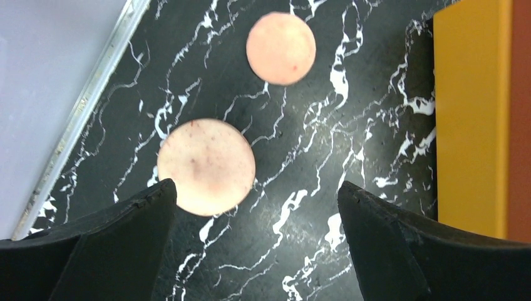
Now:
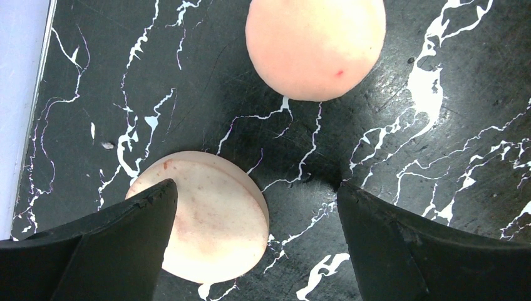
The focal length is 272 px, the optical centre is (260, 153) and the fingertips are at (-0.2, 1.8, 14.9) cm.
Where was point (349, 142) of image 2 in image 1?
[302, 111]
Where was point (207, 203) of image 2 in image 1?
[216, 149]
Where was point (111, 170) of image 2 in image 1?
[148, 134]
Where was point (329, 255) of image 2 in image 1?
[294, 192]
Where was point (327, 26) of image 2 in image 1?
[288, 44]
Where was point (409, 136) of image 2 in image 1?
[334, 108]
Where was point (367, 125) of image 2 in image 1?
[311, 101]
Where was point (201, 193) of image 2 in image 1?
[213, 142]
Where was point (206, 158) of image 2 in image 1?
[218, 121]
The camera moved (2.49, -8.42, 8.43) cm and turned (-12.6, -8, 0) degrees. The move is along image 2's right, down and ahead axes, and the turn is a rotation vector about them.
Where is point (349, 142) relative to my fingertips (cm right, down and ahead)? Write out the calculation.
Same point in image 1: (302, 111)
Lens distortion: small
Corrected for the turn = (302, 111) rotated by (12.6, 8, 0) degrees = (346, 44)
Shift in y = 44 - 142 = -98 px
Pixels from centre = 44 - 153 = -109 px
Depth = (focal length * move down - pixels from centre * move ahead) / shift = (272 * (-8.42) - (-109) * 8.43) / (-98) = (-2290.24 - (-918.87)) / (-98) = -1371.37 / (-98) = 14.0 cm
Right of the camera = (x - centre x) * depth / focal length = (349 - 260) * 14.0 / 272 = 4.6 cm
Down from the camera = (y - centre y) * depth / focal length = (142 - 153) * 14.0 / 272 = -0.6 cm
Offset = (right, down, depth) - fingertips = (4.6, -0.6, 14.0) - (-0.2, 1.8, 14.9) = (4.8, -2.4, -0.9) cm
Between the fingers? no
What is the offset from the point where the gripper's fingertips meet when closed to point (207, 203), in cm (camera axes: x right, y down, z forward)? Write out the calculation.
Same point in image 1: (216, 149)
Lens distortion: small
Corrected for the turn = (216, 149) rotated by (12.6, 8, 0) degrees = (254, 88)
Shift in y = 88 - 203 = -115 px
Pixels from centre = 88 - 153 = -65 px
Depth = (focal length * move down - pixels from centre * move ahead) / shift = (272 * (-8.42) - (-65) * 8.43) / (-115) = (-2290.24 - (-547.95)) / (-115) = -1742.29 / (-115) = 15.2 cm
Right of the camera = (x - centre x) * depth / focal length = (207 - 260) * 15.2 / 272 = -3.0 cm
Down from the camera = (y - centre y) * depth / focal length = (203 - 153) * 15.2 / 272 = 2.8 cm
Offset = (right, down, depth) - fingertips = (-3.0, 2.8, 15.2) - (-0.2, 1.8, 14.9) = (-2.8, 1.0, 0.3) cm
Between the fingers? maybe
